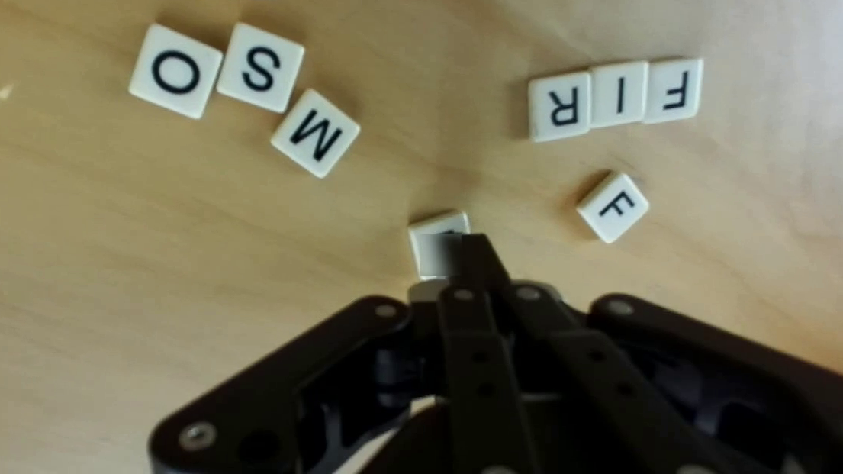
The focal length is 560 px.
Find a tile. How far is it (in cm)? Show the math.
Pixel: (177, 66)
Opposite edges: (162, 106), (188, 37)
Apparent size = sqrt((188 - 162)^2 + (106 - 37)^2) = 74 px
True size ≈ 1.9 cm
Distance = focal length * true size / apparent size = 560 * 1.9 / 74 = 14.4 cm
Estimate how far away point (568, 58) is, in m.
0.168
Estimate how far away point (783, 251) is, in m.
0.211
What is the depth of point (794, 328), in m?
0.226
